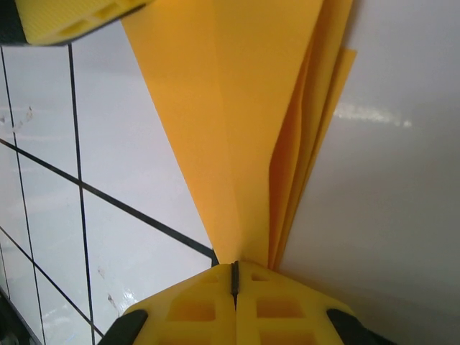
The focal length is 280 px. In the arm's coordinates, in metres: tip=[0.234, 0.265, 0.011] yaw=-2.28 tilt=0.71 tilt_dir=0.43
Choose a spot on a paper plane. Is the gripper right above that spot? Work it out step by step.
Paper plane: at (244, 108)
Spot straight below the gripper: (242, 275)
Offset right in the picture ~ 0.004 m
Offset up in the picture ~ 0.055 m
Picture right, in the arm's axes = (cos(yaw), sin(yaw)) = (cos(-2.28), sin(-2.28)) = (-0.651, -0.759)
Picture up, in the arm's axes = (-sin(yaw), cos(yaw)) = (0.759, -0.651)
Move = offset right * picture right + offset up * picture up = 0.004 * (-0.651, -0.759) + 0.055 * (0.759, -0.651) = (0.039, -0.039) m
Target = tip + move = (0.234, 0.265) + (0.039, -0.039) = (0.273, 0.226) m
Length of the move = sqrt(0.039**2 + (-0.039)**2) = 0.055 m
Lined up (within 0.02 m)? 0.055 >= 0.02, so no
